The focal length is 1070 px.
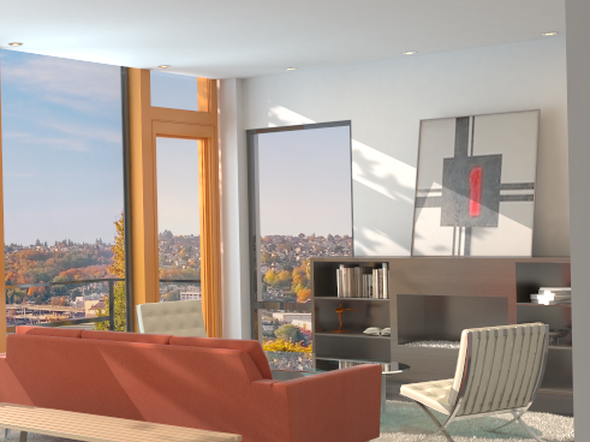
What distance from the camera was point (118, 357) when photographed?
21.2 ft

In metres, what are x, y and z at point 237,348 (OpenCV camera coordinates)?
(-0.33, 0.72, 6.01)

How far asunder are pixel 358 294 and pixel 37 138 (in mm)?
3456

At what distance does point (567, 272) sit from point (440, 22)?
8.36 feet

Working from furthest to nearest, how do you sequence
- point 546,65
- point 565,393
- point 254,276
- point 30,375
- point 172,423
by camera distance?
point 254,276
point 546,65
point 565,393
point 30,375
point 172,423

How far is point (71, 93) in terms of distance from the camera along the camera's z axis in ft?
34.2

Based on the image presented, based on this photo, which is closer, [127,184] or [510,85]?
[510,85]

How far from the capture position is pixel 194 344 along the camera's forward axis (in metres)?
6.20

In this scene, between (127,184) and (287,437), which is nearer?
(287,437)

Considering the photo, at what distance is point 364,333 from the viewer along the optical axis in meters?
10.6

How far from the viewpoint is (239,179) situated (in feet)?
39.1

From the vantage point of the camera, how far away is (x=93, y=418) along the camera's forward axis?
6319 millimetres

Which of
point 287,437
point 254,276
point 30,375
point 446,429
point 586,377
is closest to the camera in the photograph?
point 586,377

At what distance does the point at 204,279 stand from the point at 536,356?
5.53m

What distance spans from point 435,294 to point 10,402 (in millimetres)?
4262

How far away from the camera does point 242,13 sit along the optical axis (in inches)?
327

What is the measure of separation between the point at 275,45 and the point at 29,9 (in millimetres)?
2687

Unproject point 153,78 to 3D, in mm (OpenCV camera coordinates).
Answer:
(-1510, -1516, 11268)

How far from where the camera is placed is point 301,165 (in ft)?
38.2

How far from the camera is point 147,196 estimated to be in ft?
36.1

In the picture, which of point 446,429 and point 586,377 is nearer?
point 586,377

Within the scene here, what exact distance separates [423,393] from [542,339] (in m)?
0.83

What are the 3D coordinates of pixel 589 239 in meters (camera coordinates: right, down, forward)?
(1.04, 0.07, 3.89)
